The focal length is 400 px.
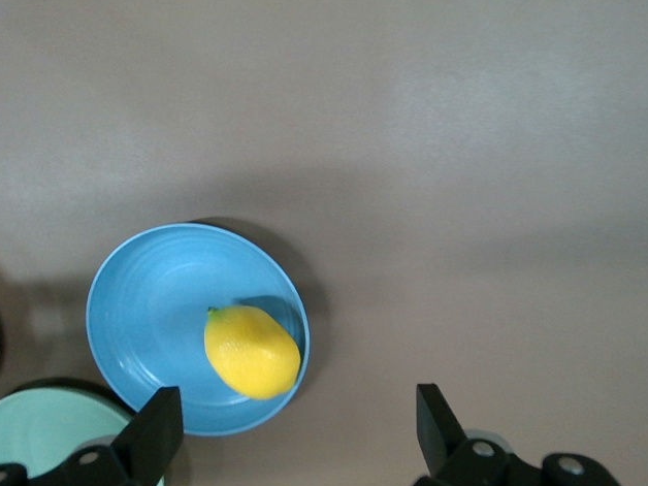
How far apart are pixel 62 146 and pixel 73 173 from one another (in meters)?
0.025

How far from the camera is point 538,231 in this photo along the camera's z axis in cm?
32.3

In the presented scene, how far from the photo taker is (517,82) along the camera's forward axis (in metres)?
0.301

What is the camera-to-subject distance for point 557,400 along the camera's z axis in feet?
1.156

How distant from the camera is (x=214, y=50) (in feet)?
1.033

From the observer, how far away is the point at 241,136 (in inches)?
12.90

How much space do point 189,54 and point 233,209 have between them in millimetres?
128

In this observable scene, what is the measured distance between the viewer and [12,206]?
35.8 centimetres

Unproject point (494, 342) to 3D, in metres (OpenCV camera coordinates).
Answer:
(0.149, 0.087, 0.346)

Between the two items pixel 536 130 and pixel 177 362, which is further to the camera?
pixel 177 362

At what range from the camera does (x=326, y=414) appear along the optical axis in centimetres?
37.5

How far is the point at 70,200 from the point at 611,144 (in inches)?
17.71

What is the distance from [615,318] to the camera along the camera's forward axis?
332mm

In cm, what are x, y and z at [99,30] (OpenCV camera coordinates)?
(-18.0, -17.1, 31.9)

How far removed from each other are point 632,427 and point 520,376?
4.37 inches

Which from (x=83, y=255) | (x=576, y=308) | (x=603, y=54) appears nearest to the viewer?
(x=603, y=54)

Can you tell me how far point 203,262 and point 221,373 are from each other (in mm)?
95

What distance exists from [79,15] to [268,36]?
15.4 centimetres

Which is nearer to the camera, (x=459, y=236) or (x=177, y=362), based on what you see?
(x=459, y=236)

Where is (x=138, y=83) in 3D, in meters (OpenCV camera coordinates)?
(-0.151, -0.131, 0.325)

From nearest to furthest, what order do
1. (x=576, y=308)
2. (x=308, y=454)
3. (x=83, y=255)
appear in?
(x=576, y=308)
(x=83, y=255)
(x=308, y=454)

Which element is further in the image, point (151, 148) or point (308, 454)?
point (308, 454)

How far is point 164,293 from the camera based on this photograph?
13.98 inches
